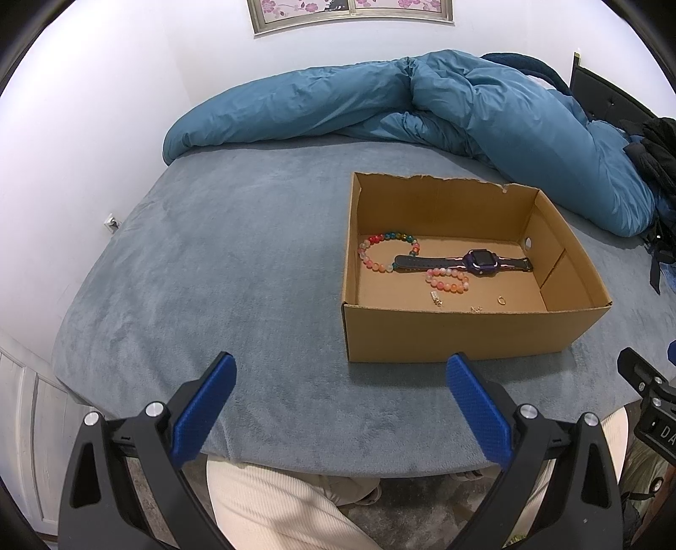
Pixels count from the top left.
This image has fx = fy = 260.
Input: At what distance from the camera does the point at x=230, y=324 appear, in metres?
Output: 0.324 m.
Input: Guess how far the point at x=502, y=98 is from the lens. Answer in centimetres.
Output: 35.3 cm.
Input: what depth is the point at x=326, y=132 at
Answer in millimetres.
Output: 656 mm.
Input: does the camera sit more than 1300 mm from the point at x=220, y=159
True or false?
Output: False.
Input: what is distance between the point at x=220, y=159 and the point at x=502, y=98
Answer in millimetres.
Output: 752 mm.
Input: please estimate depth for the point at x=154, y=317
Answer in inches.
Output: 13.0 in.
